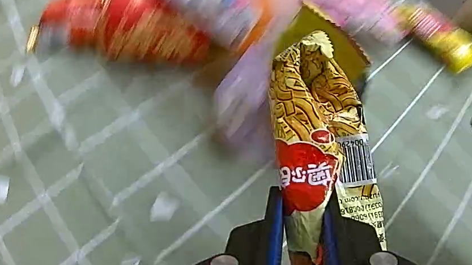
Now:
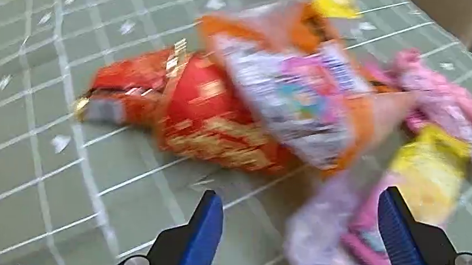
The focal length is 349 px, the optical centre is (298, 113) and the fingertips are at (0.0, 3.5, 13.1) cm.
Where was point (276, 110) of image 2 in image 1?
[193, 4]
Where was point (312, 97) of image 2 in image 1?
out of view
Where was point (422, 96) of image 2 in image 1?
out of view
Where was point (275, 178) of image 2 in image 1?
[200, 66]
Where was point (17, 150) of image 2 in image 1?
out of view
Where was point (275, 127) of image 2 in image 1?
[193, 17]
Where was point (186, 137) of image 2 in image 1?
[122, 37]
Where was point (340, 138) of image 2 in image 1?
[248, 22]
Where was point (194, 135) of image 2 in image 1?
[129, 34]
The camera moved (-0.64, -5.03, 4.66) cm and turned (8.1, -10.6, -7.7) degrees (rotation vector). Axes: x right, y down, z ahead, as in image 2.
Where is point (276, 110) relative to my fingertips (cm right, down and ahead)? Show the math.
Match in image 1: (193, 4)
Lens distortion: too large to triangulate
Estimated depth ≈ 18.8 cm
Right of the camera = (x - centre x) * depth / focal length = (276 - 298) * 18.8 / 349 = -1.2 cm
Down from the camera = (y - centre y) * depth / focal length = (110 - 113) * 18.8 / 349 = -0.2 cm
From the fingertips = (right, down, depth) - fingertips = (-1.2, -0.2, 18.8) - (0.0, 3.5, 13.1) = (-1.2, -3.7, 5.7) cm
Between the fingers? no
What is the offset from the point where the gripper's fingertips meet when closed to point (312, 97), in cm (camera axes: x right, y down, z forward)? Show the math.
Match in image 1: out of view, so can't triangulate
Estimated depth ≈ 20.4 cm
Right of the camera = (x - centre x) * depth / focal length = (312 - 298) * 20.4 / 349 = 0.8 cm
Down from the camera = (y - centre y) * depth / focal length = (97 - 113) * 20.4 / 349 = -0.9 cm
From the fingertips = (right, down, depth) - fingertips = (0.8, -0.9, 20.4) - (0.0, 3.5, 13.1) = (0.8, -4.4, 7.3) cm
Between the fingers? no
